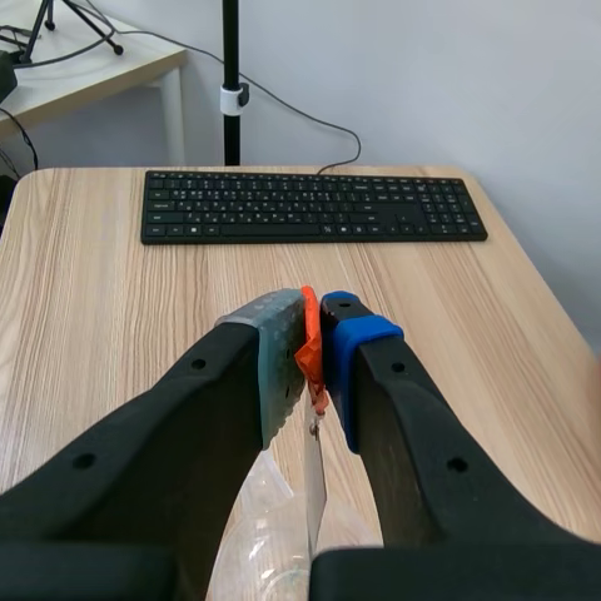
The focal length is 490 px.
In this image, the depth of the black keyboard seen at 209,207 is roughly 22 in.
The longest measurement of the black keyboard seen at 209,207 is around 16 in.
